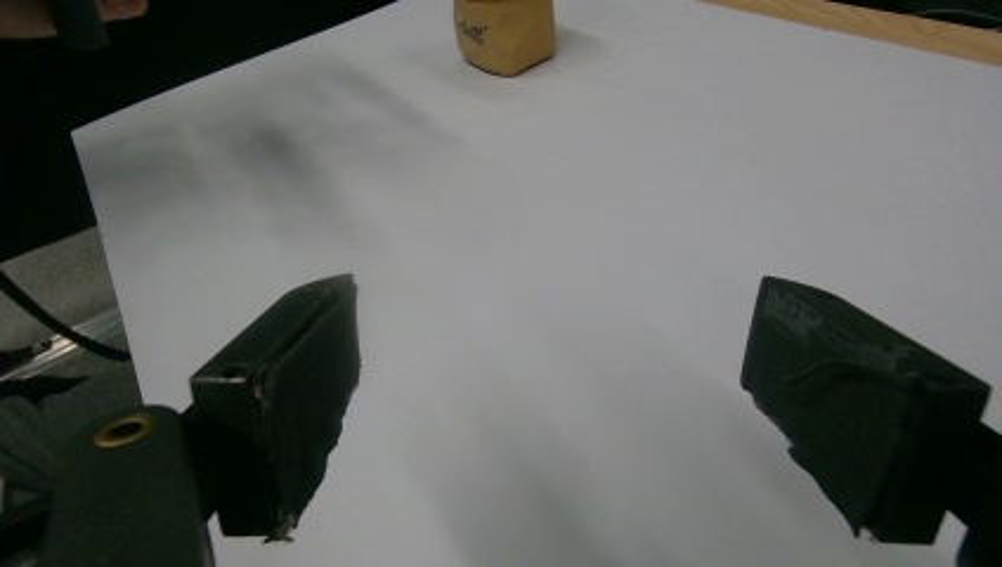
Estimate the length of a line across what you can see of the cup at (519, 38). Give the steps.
Physical size ≈ 8.0 cm
Opposite edges: (457, 38), (556, 38)
Apparent size = 556 - 457 = 99 px
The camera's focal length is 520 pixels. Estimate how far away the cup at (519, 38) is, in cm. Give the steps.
Distance = focal length · physical size / apparent size = 520 · 8.0 / 99 = 42.0 cm
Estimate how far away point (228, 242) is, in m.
0.32
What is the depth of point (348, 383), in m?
0.09
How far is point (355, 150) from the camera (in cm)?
36.8
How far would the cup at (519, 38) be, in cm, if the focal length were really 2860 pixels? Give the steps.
Distance = focal length · physical size / apparent size = 2860 · 8.0 / 99 = 231.1 cm
